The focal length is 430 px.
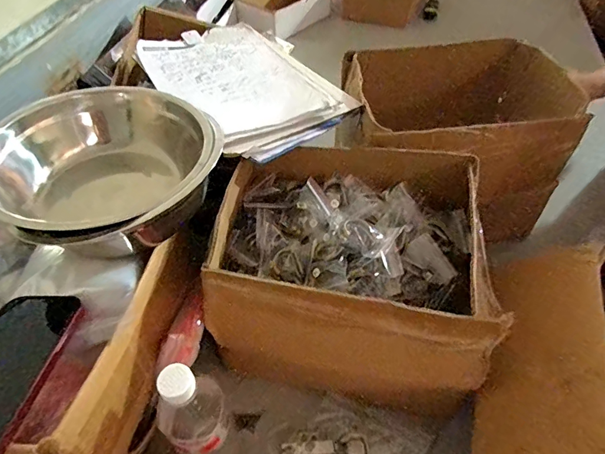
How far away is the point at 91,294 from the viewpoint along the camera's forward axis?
40.7 centimetres

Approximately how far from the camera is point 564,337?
0.475 meters

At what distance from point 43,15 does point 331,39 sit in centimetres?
86.6

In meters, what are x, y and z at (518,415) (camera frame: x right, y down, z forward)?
(0.216, 0.190, 0.445)

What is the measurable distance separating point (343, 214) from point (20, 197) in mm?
369

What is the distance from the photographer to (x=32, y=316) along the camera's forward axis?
15.52 inches

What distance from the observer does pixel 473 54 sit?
763 millimetres

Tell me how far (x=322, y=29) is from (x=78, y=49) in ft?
2.628

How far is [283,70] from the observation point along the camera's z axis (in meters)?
0.667

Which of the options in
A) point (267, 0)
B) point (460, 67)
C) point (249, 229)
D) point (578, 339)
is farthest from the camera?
point (267, 0)

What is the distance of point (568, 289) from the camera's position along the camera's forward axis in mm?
513

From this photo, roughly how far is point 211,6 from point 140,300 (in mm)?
971

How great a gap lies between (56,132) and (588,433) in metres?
0.635

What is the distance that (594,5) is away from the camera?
54.28 inches

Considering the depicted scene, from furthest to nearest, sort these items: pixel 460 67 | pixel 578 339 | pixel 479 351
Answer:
1. pixel 460 67
2. pixel 578 339
3. pixel 479 351

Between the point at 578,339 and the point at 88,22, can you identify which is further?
the point at 88,22

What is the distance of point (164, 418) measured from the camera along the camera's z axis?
0.417m

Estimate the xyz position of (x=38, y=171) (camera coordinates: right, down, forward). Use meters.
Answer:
(-0.308, -0.064, 0.478)

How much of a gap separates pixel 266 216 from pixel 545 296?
351mm

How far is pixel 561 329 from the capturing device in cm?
48.4

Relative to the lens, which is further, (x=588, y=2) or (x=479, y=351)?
(x=588, y=2)

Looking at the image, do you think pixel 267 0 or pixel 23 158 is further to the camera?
pixel 267 0

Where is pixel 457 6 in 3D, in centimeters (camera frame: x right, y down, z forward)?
(48.3, -69.1, 137.4)
